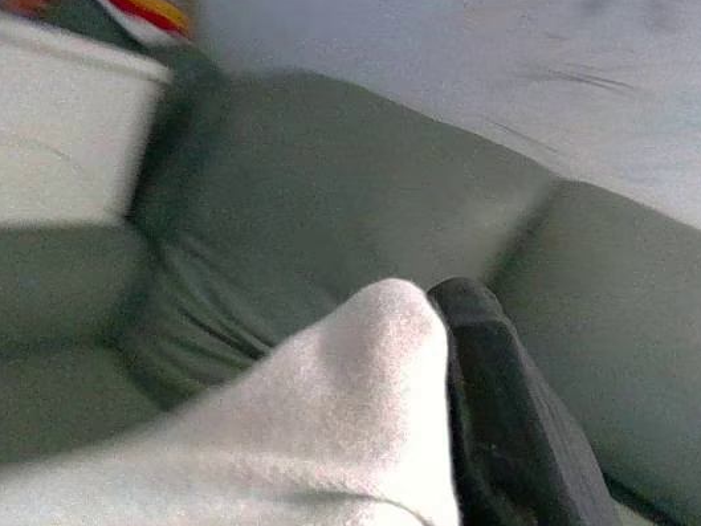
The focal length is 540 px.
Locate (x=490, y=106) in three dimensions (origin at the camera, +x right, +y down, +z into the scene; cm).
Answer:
(24.7, -27.3, 91.9)

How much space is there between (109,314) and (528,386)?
3.014 ft

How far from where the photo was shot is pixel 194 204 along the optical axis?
868mm

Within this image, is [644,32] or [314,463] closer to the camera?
[314,463]

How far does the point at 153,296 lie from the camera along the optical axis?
33.32 inches

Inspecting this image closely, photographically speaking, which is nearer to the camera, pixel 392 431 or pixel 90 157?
pixel 392 431

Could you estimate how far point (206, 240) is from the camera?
830 mm

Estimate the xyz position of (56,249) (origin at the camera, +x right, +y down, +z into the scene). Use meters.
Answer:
(-0.446, -0.020, 0.835)

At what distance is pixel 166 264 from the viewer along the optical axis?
2.804 feet

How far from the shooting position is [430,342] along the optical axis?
70 millimetres

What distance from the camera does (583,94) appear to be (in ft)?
2.776

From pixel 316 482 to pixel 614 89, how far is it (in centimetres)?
92.4

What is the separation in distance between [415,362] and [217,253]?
77.6 cm

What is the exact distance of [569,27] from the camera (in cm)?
84.7

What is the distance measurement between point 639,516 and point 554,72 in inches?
26.27

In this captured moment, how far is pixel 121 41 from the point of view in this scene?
1.069 metres

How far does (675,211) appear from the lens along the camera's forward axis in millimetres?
792

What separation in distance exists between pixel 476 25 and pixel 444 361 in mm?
971

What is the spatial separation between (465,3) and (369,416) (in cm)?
100.0

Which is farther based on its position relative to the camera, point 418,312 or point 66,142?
point 66,142

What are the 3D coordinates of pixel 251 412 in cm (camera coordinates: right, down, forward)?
(-1.2, 1.9, 6.8)
